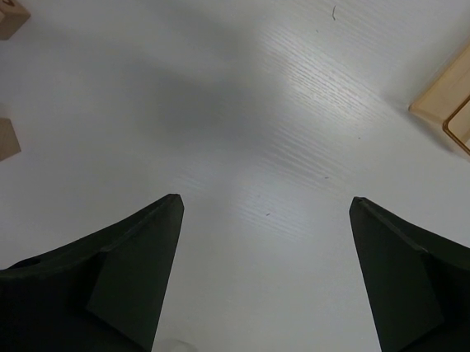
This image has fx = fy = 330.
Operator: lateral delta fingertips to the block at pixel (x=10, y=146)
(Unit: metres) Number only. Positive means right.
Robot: -0.215
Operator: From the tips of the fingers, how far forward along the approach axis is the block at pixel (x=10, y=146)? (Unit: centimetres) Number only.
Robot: 10.5
